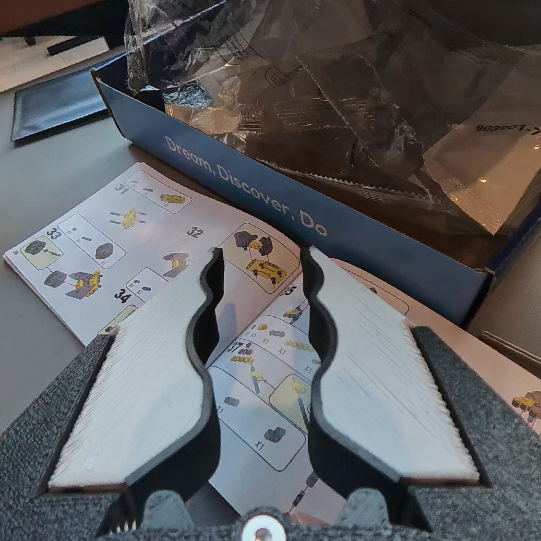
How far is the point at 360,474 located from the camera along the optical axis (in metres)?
0.066

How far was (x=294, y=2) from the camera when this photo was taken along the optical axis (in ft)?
0.807

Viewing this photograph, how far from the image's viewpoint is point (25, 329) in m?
0.241

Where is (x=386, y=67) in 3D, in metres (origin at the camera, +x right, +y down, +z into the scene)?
(0.064, -0.112, 0.223)

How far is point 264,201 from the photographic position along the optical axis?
0.247 m

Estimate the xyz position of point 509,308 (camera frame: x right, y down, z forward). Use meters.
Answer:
(0.127, 0.021, 0.207)

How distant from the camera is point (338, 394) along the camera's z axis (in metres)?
0.077

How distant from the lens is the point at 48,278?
0.260 meters

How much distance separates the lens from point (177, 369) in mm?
82

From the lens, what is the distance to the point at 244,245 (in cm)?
24.0

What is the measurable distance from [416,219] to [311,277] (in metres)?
0.085

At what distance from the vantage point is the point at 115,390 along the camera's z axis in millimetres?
76

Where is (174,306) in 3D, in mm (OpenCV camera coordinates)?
(-26, 10, 102)
